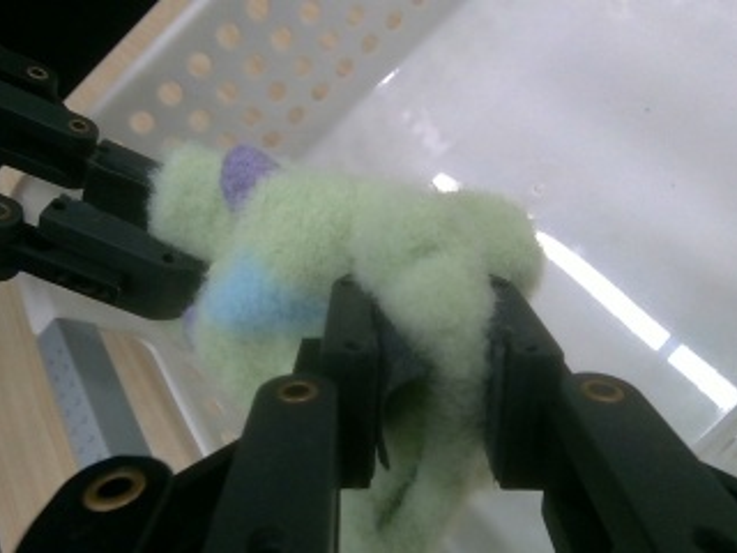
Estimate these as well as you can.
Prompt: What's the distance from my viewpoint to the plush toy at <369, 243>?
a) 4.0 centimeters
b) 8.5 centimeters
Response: b) 8.5 centimeters

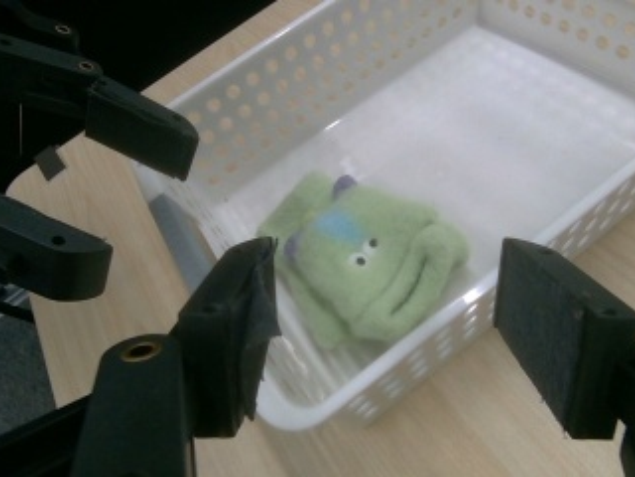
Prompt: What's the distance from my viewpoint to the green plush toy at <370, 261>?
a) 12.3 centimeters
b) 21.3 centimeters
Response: b) 21.3 centimeters

